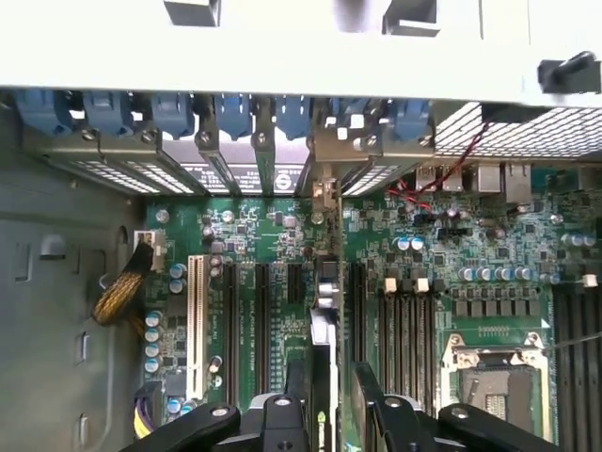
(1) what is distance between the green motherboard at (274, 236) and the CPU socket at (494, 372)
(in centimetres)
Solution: 17.3 cm
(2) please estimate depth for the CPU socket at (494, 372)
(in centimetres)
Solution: 24.6 cm
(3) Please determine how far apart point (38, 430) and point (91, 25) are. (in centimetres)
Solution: 14.5 cm
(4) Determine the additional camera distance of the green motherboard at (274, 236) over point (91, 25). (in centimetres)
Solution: 15.4 cm
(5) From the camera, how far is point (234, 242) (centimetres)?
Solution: 24.1 cm
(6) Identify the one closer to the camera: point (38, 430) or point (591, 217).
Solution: Point (38, 430)
